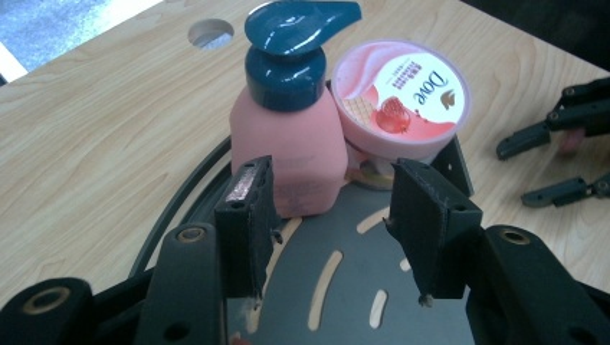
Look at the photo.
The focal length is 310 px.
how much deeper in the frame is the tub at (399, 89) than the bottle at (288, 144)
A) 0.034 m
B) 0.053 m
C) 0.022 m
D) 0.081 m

B

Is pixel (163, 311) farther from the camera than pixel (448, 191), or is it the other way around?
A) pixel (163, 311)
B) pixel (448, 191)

B

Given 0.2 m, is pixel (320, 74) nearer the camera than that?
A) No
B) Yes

B

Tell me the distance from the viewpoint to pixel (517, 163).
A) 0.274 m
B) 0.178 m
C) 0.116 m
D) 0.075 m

A

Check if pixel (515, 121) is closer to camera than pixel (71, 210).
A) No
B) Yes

A

